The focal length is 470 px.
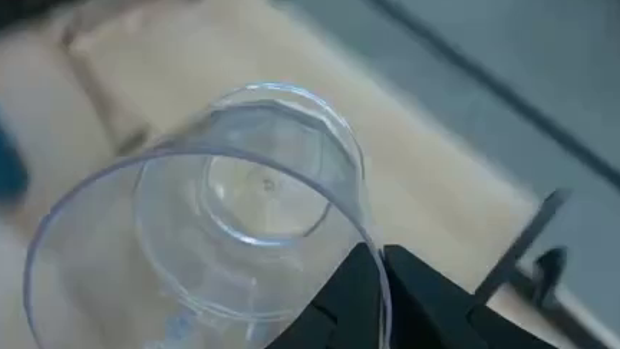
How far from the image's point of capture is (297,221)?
173mm

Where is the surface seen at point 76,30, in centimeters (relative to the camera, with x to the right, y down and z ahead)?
(-32.2, -19.9, 67.7)

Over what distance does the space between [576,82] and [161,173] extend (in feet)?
6.805

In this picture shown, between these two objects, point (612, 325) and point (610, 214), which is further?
point (610, 214)

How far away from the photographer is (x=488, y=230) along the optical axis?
0.379 m

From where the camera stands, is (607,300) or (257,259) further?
(607,300)

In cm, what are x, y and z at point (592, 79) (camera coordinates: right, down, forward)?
(118.0, -39.7, 186.2)

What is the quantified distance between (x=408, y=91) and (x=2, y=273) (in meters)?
1.507

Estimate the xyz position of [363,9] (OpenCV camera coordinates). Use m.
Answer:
(0.235, -0.708, 2.006)

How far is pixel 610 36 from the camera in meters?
2.007

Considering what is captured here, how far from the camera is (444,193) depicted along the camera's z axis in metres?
0.396

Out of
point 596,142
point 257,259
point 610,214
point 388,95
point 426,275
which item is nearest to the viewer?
point 426,275

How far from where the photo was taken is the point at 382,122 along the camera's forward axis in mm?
432

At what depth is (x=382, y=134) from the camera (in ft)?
1.394

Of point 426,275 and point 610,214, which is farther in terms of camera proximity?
point 610,214

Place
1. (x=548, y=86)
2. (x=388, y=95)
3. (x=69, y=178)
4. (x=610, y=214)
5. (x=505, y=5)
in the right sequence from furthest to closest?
(x=505, y=5), (x=548, y=86), (x=610, y=214), (x=69, y=178), (x=388, y=95)

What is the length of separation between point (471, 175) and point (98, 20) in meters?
0.569

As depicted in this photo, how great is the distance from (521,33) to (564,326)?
5.977 feet

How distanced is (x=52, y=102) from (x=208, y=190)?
0.532 m

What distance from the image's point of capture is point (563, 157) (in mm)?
1645

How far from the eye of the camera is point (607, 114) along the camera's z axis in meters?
1.767

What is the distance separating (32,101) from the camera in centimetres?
60.8

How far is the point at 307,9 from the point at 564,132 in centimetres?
114.4
